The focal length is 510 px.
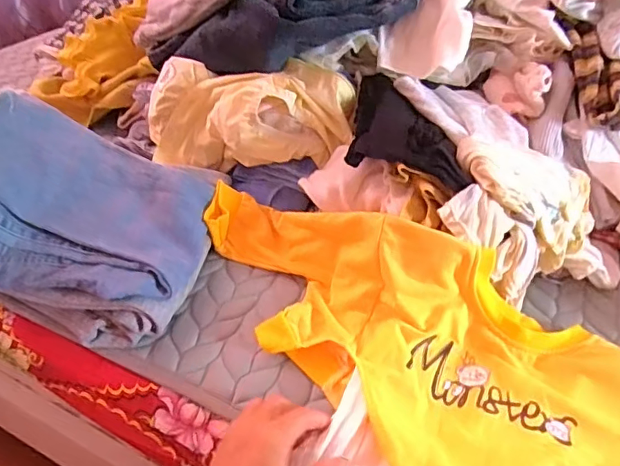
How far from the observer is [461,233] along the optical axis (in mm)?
491

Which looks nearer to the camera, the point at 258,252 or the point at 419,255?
the point at 419,255

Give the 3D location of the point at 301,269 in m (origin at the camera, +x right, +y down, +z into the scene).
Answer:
(-0.009, 0.041, 0.574)

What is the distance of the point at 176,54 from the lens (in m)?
0.654

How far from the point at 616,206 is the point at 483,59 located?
10.03 inches

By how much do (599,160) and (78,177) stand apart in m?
0.609

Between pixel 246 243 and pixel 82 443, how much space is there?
991 millimetres

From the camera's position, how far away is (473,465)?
15.82 inches

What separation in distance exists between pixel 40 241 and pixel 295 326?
10.93 inches

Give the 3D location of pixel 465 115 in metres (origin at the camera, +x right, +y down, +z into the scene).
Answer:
(0.184, -0.139, 0.607)

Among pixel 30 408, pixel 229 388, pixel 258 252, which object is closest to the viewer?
pixel 229 388

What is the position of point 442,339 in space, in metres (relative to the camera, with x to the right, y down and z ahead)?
(0.129, 0.104, 0.498)

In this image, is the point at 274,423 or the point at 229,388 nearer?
the point at 274,423

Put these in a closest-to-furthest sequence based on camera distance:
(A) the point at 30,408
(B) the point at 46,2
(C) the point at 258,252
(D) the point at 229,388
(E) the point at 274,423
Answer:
1. (E) the point at 274,423
2. (D) the point at 229,388
3. (C) the point at 258,252
4. (A) the point at 30,408
5. (B) the point at 46,2

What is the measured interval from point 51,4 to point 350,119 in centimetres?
180.7

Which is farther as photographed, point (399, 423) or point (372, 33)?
point (372, 33)

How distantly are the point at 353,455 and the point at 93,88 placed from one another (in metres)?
0.649

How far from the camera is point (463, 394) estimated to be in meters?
0.465

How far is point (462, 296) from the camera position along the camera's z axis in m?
0.505

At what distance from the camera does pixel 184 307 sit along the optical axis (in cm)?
53.7

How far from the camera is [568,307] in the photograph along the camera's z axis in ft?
1.880

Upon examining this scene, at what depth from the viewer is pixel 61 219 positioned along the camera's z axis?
537 millimetres

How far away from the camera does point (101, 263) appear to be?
20.12 inches
